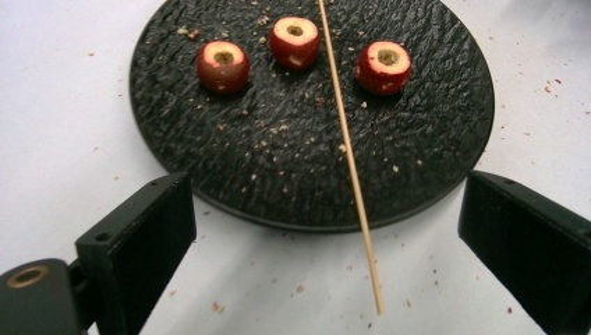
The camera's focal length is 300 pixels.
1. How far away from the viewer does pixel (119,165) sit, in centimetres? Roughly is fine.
It's 17 centimetres away.
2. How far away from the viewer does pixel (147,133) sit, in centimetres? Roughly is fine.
It's 15 centimetres away.
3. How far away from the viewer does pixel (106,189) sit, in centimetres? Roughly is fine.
It's 16 centimetres away.
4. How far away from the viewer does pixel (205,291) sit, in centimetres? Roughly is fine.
It's 14 centimetres away.
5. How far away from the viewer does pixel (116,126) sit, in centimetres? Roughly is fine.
It's 18 centimetres away.
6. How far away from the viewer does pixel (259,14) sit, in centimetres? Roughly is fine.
It's 21 centimetres away.
